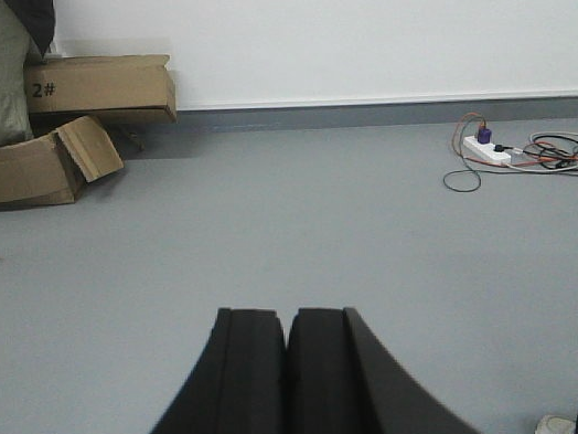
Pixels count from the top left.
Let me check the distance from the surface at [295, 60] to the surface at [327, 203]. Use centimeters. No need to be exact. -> 70 cm
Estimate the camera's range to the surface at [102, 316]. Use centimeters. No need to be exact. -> 145 cm
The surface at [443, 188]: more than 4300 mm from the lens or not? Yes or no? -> no
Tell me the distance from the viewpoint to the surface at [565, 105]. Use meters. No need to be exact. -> 2.42 m
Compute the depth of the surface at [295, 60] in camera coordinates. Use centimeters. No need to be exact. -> 224 cm
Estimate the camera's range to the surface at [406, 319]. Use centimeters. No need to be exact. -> 142 cm
